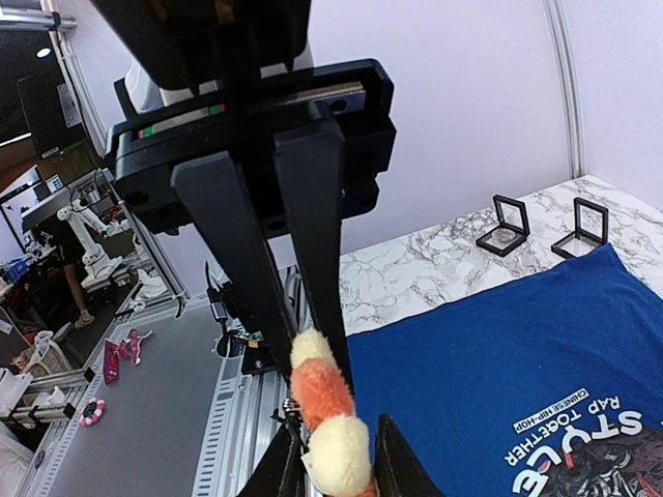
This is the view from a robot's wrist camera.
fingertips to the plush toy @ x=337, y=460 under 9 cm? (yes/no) Yes
